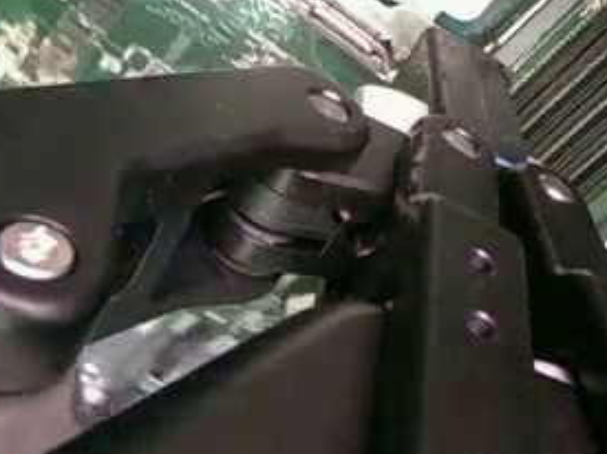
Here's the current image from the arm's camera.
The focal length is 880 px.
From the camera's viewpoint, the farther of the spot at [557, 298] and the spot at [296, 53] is the spot at [296, 53].
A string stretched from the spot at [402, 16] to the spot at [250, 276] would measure 0.10 metres.
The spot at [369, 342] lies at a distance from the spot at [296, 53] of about 0.14 metres.
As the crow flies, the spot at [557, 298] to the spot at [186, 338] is 0.21 metres.
